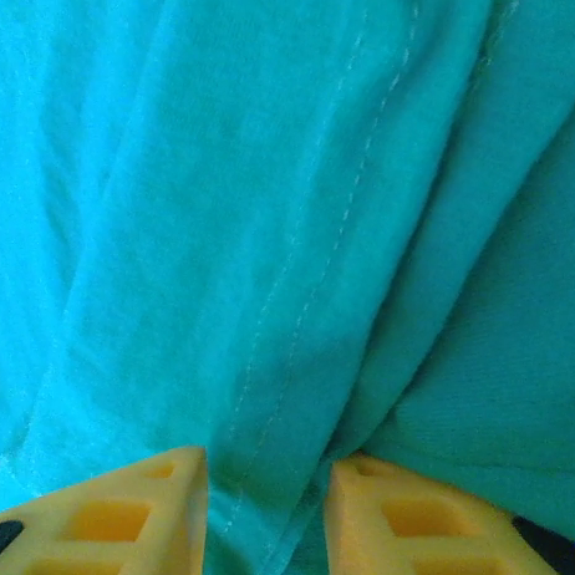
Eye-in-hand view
Input: left/right + up/down from the tool axis to the teal cloth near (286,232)
Output: right: 0.3 centimeters; up: 4.6 centimeters
Input: Please estimate how far the teal cloth lies ahead of the gripper tips along its pointing axis.
Output: 0.5 centimeters
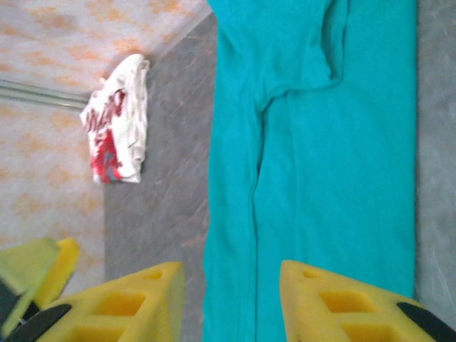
Input: Please estimate how far the teal cloth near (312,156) lies ahead of the gripper tips along its pointing axis.
Output: 15.4 centimeters
